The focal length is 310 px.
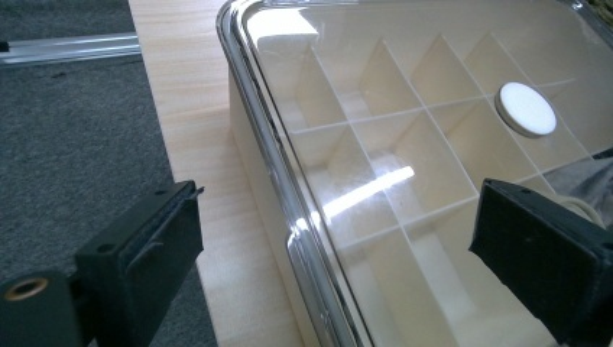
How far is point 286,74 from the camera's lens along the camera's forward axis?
212 mm

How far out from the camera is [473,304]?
0.645 ft

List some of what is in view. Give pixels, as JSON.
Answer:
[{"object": "clear glossy lid", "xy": [404, 145]}]

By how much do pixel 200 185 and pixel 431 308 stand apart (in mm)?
143

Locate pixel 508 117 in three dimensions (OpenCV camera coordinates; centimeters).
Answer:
(10.7, -2.9, 16.4)

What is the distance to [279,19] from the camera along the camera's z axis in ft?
0.571

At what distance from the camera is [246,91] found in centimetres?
13.2

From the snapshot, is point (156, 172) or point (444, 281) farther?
point (156, 172)

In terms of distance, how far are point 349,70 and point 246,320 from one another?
0.594 feet

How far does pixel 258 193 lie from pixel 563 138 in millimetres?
228

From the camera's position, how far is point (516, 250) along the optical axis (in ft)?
0.251

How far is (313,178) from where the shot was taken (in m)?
0.210

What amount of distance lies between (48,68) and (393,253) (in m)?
1.126

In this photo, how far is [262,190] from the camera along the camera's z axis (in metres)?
0.172

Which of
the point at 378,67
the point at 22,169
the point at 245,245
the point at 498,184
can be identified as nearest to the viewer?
the point at 498,184

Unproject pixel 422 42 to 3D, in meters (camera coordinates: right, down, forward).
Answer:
(0.091, -0.101, 0.242)

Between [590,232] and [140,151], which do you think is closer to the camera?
[590,232]

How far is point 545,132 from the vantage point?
0.163 meters
